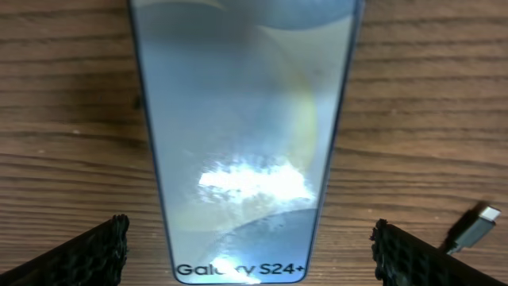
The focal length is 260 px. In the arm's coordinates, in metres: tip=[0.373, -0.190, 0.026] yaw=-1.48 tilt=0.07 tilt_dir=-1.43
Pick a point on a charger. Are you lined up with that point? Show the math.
Charger: pixel (476, 226)
Going straight down, the gripper lands at: (249, 193)
Error right in the picture ≈ 0.124 m
Error up in the picture ≈ -0.028 m
Picture right, in the arm's axes = (cos(yaw), sin(yaw)) = (cos(-1.48), sin(-1.48)) = (0.091, -0.996)
Picture up, in the arm's axes = (-sin(yaw), cos(yaw)) = (0.996, 0.091)
Move = error right × picture right + error up × picture up = 0.124 × (0.091, -0.996) + (-0.028) × (0.996, 0.091) = (-0.017, -0.126) m
Goal = tip + move = (0.373, -0.190) + (-0.017, -0.126) = (0.356, -0.316) m
Length of the move = √((-0.017)² + (-0.126)²) = 0.127 m
Lined up (within 0.02 m)? 0.127 ≥ 0.02, so no
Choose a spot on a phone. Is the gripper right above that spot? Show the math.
Phone: pixel (247, 136)
Going straight down, the gripper lands at: (249, 193)
Error right in the picture ≈ -0.001 m
Error up in the picture ≈ 0.029 m
Picture right, in the arm's axes = (cos(yaw), sin(yaw)) = (cos(-1.48), sin(-1.48)) = (0.091, -0.996)
Picture up, in the arm's axes = (-sin(yaw), cos(yaw)) = (0.996, 0.091)
Move = error right × picture right + error up × picture up = -0.001 × (0.091, -0.996) + 0.029 × (0.996, 0.091) = (0.029, 0.004) m
Goal = tip + move = (0.373, -0.190) + (0.029, 0.004) = (0.402, -0.186) m
Length of the move = √(0.029² + 0.004²) = 0.029 m
Lined up (within 0.02 m)? 0.029 ≥ 0.02, so no
